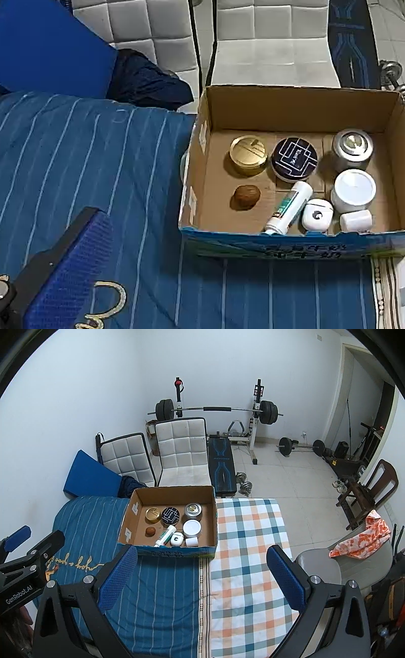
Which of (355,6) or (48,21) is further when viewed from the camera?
(355,6)

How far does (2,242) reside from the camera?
0.559 metres

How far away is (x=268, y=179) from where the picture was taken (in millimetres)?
598

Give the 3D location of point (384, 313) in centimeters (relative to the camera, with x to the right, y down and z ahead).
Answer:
(23.4, 21.3, 45.4)

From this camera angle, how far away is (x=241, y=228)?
56.2cm

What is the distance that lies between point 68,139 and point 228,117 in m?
0.285

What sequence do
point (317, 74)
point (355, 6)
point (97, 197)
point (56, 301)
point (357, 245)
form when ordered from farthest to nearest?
point (355, 6) → point (317, 74) → point (97, 197) → point (357, 245) → point (56, 301)

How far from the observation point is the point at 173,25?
1.046 metres

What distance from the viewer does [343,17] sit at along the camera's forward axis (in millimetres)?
1631

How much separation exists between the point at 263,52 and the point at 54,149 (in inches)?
32.22

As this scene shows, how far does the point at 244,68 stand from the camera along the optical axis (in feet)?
3.960

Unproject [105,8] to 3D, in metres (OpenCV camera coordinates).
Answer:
(-0.289, -0.430, 1.009)

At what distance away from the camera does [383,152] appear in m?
0.584

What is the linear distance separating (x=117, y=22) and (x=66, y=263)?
1.057m

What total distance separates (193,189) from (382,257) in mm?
284

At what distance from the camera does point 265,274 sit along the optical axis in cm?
51.4

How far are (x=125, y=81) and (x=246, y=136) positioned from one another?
540mm

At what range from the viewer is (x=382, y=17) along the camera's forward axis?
185.9 cm

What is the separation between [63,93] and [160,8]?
368mm

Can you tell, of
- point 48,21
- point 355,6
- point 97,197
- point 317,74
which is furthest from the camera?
point 355,6

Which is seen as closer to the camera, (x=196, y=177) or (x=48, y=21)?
(x=196, y=177)

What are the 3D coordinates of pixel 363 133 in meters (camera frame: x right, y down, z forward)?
(0.252, -0.044, 0.565)

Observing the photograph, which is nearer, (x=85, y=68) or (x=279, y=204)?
(x=279, y=204)
